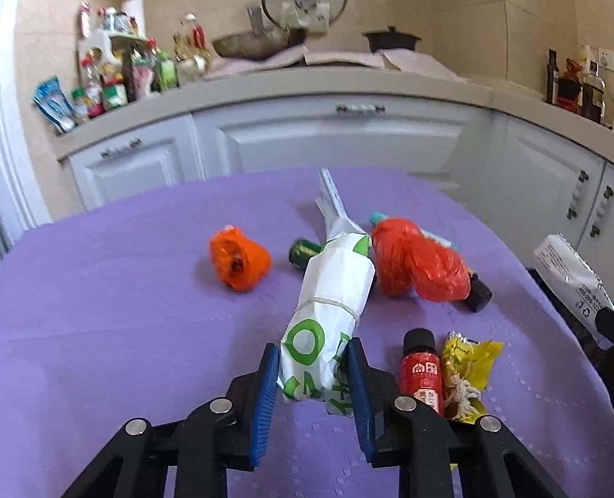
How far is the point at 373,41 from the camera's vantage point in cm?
74.7

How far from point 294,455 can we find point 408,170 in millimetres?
744

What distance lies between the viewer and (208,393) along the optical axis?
0.467ft

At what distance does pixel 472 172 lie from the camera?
29.01 inches

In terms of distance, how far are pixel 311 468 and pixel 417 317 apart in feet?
0.39

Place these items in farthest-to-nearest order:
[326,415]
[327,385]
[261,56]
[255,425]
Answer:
[261,56] > [326,415] > [327,385] > [255,425]

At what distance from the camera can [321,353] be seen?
0.10 m

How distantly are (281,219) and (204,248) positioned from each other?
8.6cm

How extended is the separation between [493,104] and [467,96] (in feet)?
0.31

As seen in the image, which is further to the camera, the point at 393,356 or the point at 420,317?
the point at 420,317

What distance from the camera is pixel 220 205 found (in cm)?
34.6

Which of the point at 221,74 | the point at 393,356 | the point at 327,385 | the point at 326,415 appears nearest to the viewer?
the point at 327,385

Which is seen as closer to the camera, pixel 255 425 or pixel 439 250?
pixel 255 425

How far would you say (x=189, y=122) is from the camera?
0.58 m

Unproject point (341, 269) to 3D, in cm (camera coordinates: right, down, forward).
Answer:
(1.6, 0.9, 13.1)

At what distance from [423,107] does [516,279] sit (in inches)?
22.86

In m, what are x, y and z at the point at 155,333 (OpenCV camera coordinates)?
(-0.112, 0.059, 0.181)

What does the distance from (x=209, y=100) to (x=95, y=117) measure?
0.35 metres

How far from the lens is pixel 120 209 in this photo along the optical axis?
373 mm

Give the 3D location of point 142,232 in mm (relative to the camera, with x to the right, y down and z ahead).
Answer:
(-200, -25, 308)

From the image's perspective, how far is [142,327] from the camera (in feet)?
0.61

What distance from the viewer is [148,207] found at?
36.6cm

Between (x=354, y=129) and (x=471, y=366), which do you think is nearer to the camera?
(x=471, y=366)
